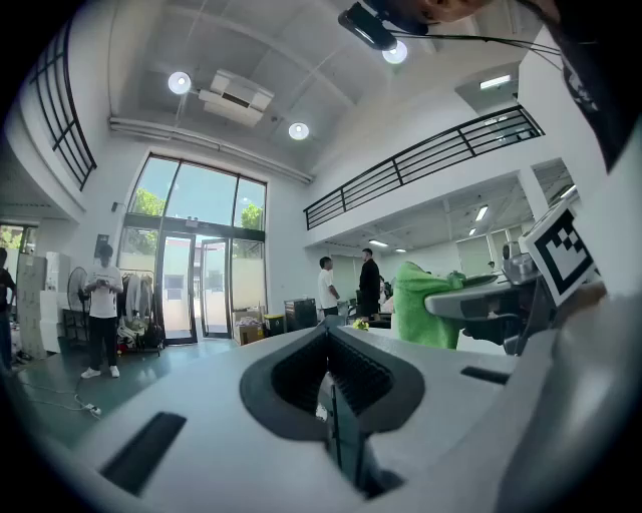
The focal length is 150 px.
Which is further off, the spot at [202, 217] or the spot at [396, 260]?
the spot at [396, 260]
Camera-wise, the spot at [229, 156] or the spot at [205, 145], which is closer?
The spot at [205, 145] sits closer.
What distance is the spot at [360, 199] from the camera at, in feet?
Close to 11.5 ft.
